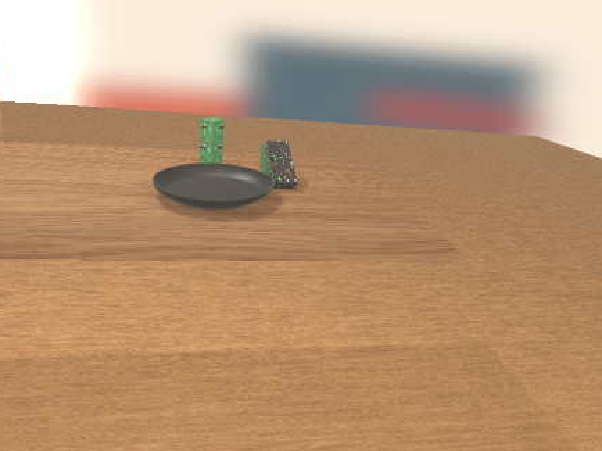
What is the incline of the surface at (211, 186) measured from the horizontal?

0°

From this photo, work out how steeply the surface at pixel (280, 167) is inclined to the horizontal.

37°

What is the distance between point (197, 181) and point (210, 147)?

5.2 inches

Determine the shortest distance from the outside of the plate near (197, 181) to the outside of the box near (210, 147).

2.0 inches

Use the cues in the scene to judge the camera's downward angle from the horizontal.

23°

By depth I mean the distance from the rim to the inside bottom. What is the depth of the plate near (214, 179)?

1.0 inches

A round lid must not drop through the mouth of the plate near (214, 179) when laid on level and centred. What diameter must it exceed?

10.0 inches

